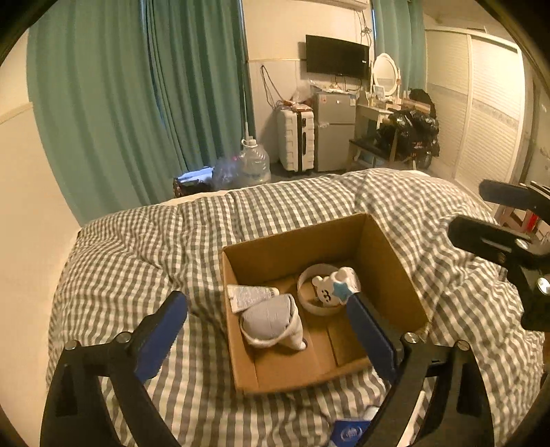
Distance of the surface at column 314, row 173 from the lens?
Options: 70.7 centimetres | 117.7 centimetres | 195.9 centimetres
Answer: 195.9 centimetres
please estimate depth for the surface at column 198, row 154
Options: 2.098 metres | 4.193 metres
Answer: 2.098 metres
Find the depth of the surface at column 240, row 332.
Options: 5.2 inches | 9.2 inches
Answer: 9.2 inches
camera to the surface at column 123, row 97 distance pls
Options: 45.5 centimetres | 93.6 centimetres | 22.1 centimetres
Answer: 93.6 centimetres
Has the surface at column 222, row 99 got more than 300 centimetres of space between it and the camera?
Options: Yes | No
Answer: No
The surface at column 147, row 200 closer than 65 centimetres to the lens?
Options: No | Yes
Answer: No
